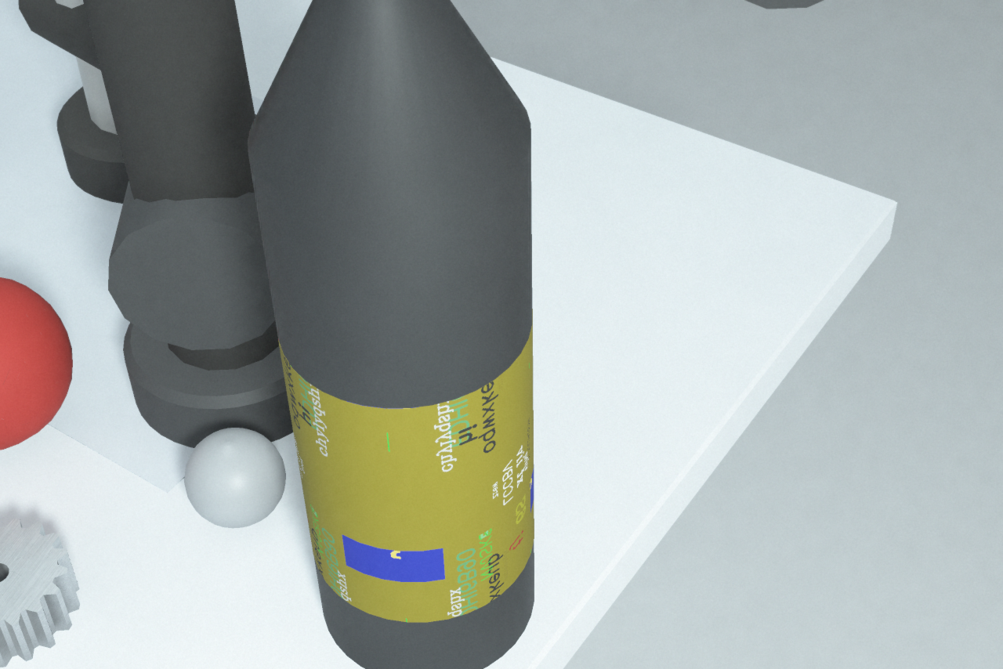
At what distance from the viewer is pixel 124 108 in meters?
0.591

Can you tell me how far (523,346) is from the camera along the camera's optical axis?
1.688ft

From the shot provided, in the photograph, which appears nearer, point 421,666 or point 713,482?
point 421,666

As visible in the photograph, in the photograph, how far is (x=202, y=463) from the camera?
63.6cm

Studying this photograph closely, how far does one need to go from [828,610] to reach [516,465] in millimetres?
1026

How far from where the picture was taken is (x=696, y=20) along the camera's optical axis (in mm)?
2290

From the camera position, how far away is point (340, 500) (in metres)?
0.537

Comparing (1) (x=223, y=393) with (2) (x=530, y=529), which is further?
(1) (x=223, y=393)

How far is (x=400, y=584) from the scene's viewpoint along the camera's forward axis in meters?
0.558

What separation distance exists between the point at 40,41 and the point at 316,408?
1.751 feet

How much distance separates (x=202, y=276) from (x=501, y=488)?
169 mm

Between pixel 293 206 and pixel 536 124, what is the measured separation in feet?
1.448

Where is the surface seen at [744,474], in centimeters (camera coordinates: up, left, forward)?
(-14.9, -25.9, 162.8)

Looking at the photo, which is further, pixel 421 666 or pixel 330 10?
pixel 421 666

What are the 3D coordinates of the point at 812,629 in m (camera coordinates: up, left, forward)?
(-0.286, -0.301, 1.480)

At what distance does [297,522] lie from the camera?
0.662 metres

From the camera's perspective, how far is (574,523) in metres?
0.659
